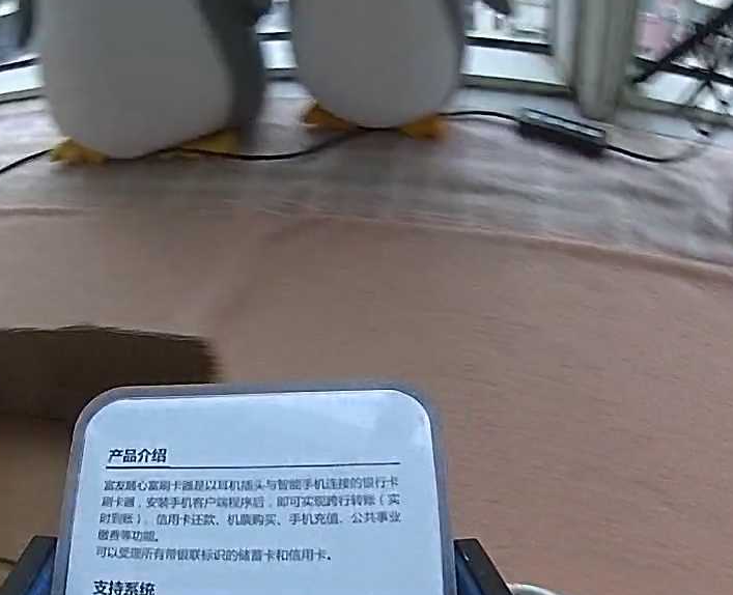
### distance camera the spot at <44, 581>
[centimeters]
8.6 centimeters.

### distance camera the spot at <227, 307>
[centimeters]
34.5 centimeters.

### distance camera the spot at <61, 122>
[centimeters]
44.0 centimeters.

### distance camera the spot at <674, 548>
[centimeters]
24.0 centimeters.

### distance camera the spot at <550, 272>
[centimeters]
35.2 centimeters.

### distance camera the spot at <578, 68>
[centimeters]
45.6 centimeters.

